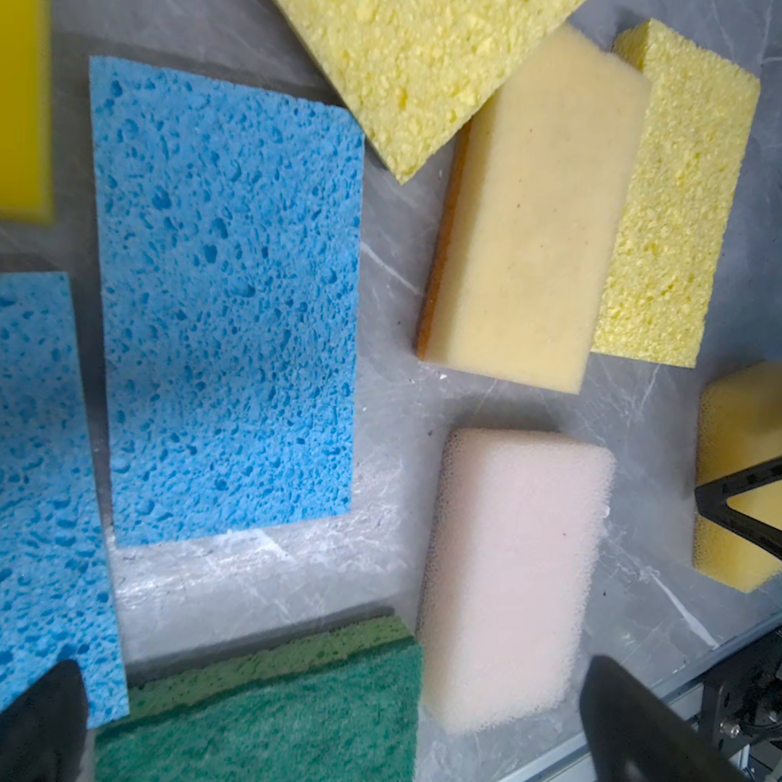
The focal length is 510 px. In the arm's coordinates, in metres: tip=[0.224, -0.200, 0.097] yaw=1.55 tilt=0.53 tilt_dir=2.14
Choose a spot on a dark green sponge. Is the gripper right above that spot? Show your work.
Dark green sponge: at (265, 739)
Spot straight below the gripper: (228, 534)
Gap right in the image ≈ 0.009 m
Gap up in the image ≈ -0.070 m
Image right, in the arm's axes = (cos(yaw), sin(yaw)) = (cos(1.55), sin(1.55)) = (0.021, 1.000)
Image up, in the arm's axes = (-sin(yaw), cos(yaw)) = (-1.000, 0.021)
Move = gap right × image right + gap up × image up = 0.009 × (0.021, 1.000) + (-0.070) × (-1.000, 0.021) = (0.070, 0.008) m
New position = tip + move = (0.224, -0.200) + (0.070, 0.008) = (0.294, -0.192) m
Length of the move = √(0.070² + 0.008²) = 0.070 m
Lined up (within 0.02 m)? 0.070 ≥ 0.02, so no
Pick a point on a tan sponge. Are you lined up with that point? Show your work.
Tan sponge: at (533, 220)
Spot straight below the gripper: (228, 534)
Gap right in the image ≈ 0.110 m
Gap up in the image ≈ 0.092 m
Image right, in the arm's axes = (cos(yaw), sin(yaw)) = (cos(1.55), sin(1.55)) = (0.021, 1.000)
Image up, in the arm's axes = (-sin(yaw), cos(yaw)) = (-1.000, 0.021)
Move = gap right × image right + gap up × image up = 0.110 × (0.021, 1.000) + 0.092 × (-1.000, 0.021) = (-0.090, 0.112) m
New position = tip + move = (0.224, -0.200) + (-0.090, 0.112) = (0.134, -0.088) m
Length of the move = √((-0.090)² + 0.112²) = 0.144 m
Lined up (within 0.02 m)? 0.144 ≥ 0.02, so no
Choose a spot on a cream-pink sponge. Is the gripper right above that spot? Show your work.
Cream-pink sponge: at (515, 573)
Spot straight below the gripper: (228, 534)
Gap right in the image ≈ 0.111 m
Gap up in the image ≈ -0.034 m
Image right, in the arm's axes = (cos(yaw), sin(yaw)) = (cos(1.55), sin(1.55)) = (0.021, 1.000)
Image up, in the arm's axes = (-sin(yaw), cos(yaw)) = (-1.000, 0.021)
Move = gap right × image right + gap up × image up = 0.111 × (0.021, 1.000) + (-0.034) × (-1.000, 0.021) = (0.036, 0.110) m
New position = tip + move = (0.224, -0.200) + (0.036, 0.110) = (0.260, -0.090) m
Length of the move = √(0.036² + 0.110²) = 0.116 m
Lined up (within 0.02 m)? 0.116 ≥ 0.02, so no
